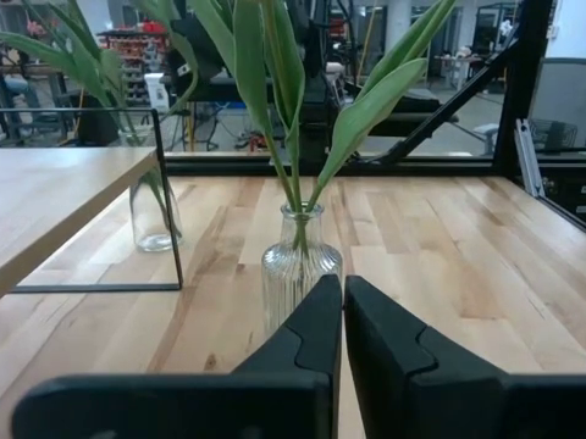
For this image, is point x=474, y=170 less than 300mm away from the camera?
No
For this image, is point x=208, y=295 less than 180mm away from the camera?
No
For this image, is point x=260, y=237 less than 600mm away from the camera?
Yes
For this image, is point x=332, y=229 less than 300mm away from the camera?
No
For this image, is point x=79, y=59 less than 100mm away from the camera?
No
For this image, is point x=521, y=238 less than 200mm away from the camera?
No
